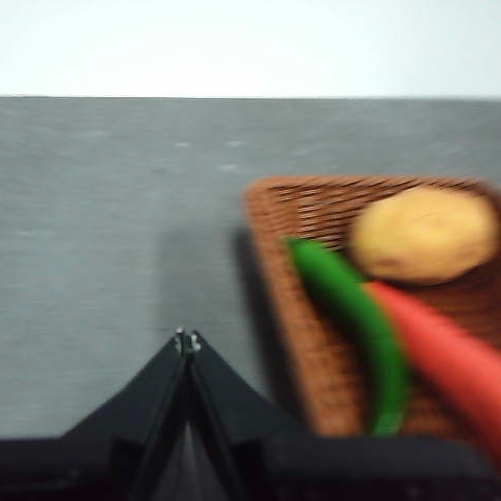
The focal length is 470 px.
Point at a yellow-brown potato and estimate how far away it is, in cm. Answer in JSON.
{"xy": [425, 235], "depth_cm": 29.5}
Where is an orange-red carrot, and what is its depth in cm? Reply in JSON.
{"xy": [452, 355], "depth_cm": 24.3}
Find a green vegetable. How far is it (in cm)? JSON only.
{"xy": [356, 324], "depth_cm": 26.6}
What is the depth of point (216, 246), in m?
0.39
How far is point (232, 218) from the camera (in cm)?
42.4
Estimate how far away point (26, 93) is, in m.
0.70
